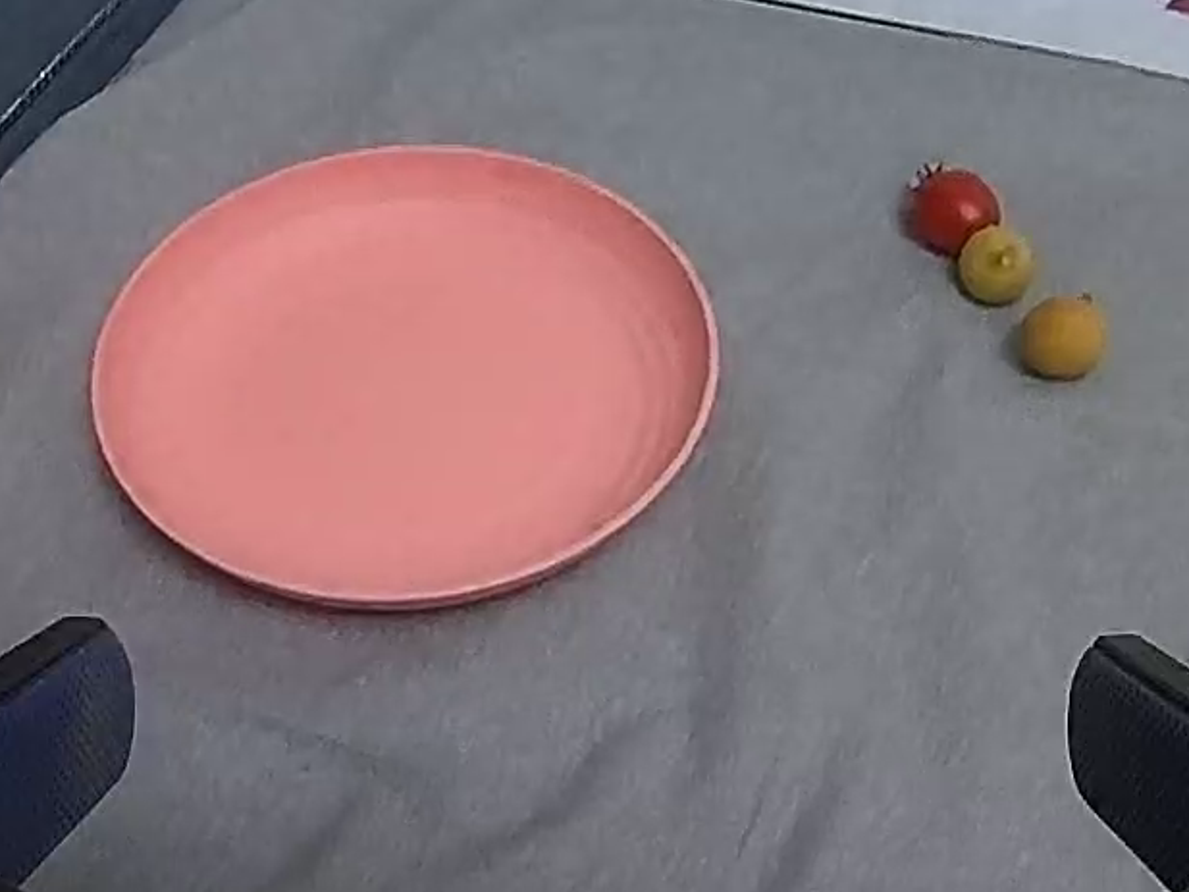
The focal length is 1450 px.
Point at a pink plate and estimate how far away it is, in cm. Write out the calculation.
Pixel: (407, 380)
Edge pixels: (89, 377), (719, 377)
Span in the image = 719 − 89 = 630 px
Real span ≈ 20.1 cm
Depth = focal length × real span / span in the image = 1450 × 20.1 / 630 = 46.3 cm
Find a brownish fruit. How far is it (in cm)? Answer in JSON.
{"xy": [1062, 336], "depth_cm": 46.9}
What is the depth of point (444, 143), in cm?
56.3
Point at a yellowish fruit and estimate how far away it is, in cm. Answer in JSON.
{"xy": [995, 264], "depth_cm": 50.0}
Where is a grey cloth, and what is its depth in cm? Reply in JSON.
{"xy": [812, 842], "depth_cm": 35.2}
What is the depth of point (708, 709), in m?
0.383
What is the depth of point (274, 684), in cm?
38.7
